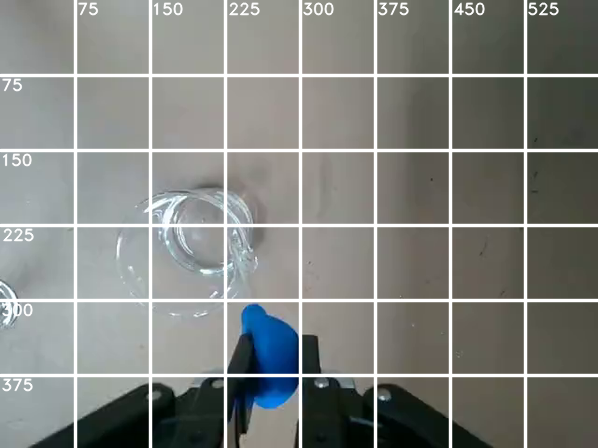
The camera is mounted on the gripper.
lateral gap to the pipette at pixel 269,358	Left: 3 mm
